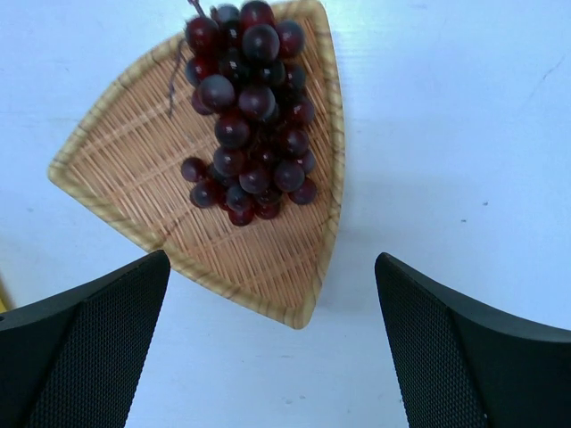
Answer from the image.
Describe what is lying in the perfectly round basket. The basket is not round but roughly triangular, and it holds a bunch of dark grapes.
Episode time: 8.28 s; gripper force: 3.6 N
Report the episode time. 8.28 s
The point at (508, 355) — depth? About 6.1 centimetres.
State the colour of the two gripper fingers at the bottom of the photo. Black
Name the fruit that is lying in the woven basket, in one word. Grapes
